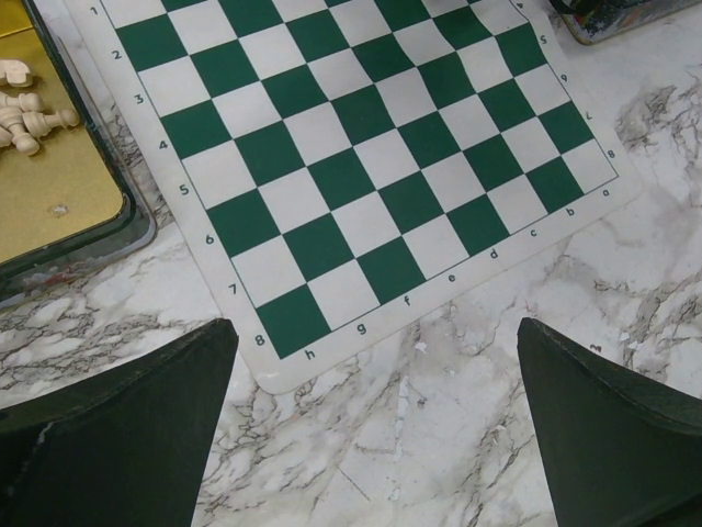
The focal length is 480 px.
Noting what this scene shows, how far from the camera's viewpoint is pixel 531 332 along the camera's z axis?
0.13 meters

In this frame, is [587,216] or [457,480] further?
[587,216]

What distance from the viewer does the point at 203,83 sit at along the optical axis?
34.7cm

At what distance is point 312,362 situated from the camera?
311 millimetres

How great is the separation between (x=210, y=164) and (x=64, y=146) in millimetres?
90

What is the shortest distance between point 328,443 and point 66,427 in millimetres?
243

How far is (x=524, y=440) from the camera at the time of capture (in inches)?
12.30

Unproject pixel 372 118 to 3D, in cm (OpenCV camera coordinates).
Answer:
(1.7, -10.8, 35.4)

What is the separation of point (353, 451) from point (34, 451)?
254mm

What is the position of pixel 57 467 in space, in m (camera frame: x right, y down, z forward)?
(-0.044, 0.031, 0.075)

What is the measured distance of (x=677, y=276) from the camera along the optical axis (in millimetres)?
351

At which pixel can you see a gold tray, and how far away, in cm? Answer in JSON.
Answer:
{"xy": [29, 210], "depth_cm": 31.5}

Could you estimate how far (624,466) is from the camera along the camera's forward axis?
77 mm

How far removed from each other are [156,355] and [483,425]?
0.25m

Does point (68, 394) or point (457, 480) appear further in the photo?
point (457, 480)

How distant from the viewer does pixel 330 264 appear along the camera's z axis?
327 millimetres

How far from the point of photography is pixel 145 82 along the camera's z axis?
34.4 centimetres

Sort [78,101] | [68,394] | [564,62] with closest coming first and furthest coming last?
[68,394]
[78,101]
[564,62]
